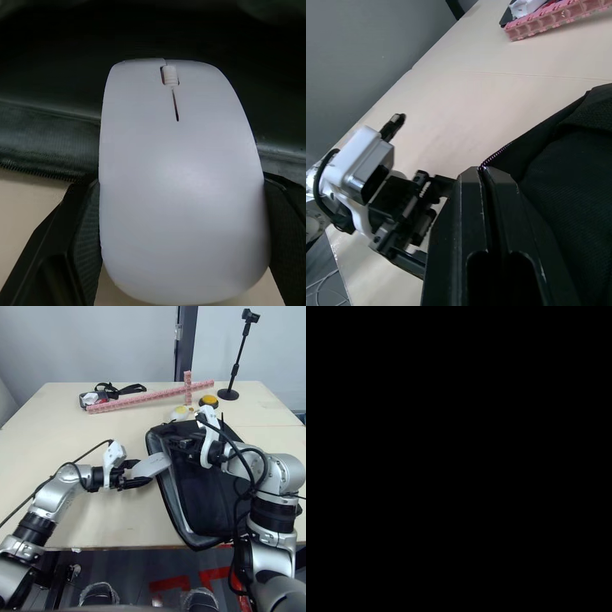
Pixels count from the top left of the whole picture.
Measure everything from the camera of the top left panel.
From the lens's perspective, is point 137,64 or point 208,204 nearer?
point 208,204

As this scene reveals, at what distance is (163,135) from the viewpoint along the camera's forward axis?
88 mm

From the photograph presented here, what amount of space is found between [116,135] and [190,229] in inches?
1.58

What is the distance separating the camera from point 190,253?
0.072 meters

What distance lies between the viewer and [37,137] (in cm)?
13.1

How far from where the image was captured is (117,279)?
0.074 metres

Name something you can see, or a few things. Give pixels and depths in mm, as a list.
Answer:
- mouse [179, 184]: 78 mm

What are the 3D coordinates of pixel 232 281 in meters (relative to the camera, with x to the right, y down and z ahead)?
(0.024, 0.039, 0.074)

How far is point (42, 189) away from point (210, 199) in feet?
0.306

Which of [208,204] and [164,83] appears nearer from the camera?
[208,204]

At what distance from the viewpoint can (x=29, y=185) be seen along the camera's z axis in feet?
0.436

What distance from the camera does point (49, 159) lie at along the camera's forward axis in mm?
130

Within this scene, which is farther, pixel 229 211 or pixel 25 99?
pixel 25 99

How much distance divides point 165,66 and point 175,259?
0.079 meters

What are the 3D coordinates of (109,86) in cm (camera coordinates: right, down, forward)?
(-1.8, -2.8, 10.5)

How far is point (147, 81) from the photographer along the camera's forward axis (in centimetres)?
10.5

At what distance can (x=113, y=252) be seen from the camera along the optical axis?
2.87 inches
